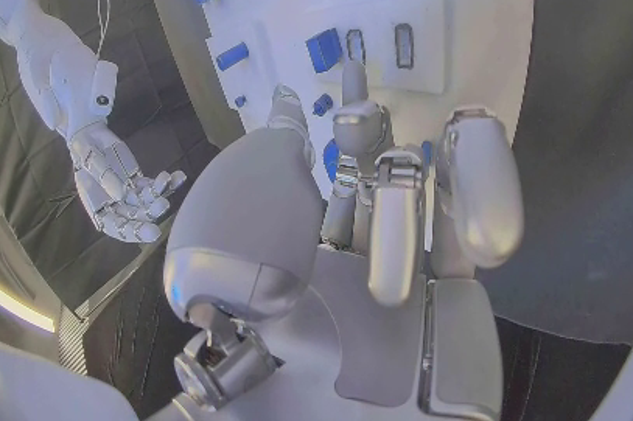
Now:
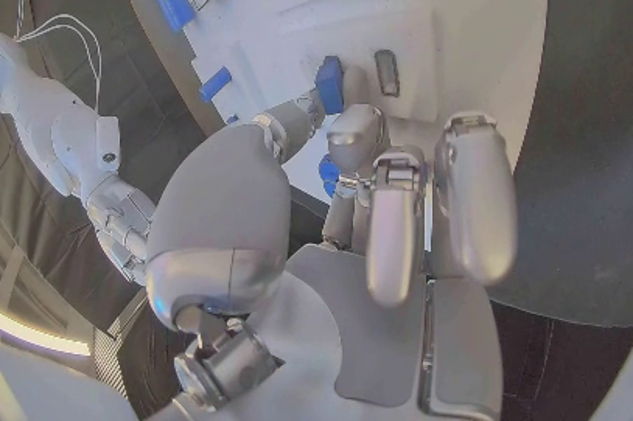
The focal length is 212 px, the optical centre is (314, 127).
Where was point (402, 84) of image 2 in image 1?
[416, 57]
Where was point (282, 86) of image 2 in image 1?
[299, 64]
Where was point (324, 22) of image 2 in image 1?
[351, 0]
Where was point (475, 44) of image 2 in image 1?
[478, 24]
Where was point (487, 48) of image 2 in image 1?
[488, 28]
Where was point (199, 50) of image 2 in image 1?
[215, 30]
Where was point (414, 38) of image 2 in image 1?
[429, 14]
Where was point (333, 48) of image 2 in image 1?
[356, 23]
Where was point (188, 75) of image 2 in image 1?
[200, 53]
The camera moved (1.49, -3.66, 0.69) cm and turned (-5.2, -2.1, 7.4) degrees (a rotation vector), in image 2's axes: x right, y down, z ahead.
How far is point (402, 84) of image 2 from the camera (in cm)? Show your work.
In image 1: (416, 57)
Lens distortion: too large to triangulate
Estimated depth ≈ 11.1 cm
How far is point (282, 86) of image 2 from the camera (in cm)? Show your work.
In image 1: (299, 64)
Lens distortion: too large to triangulate
Estimated depth ≈ 19.7 cm
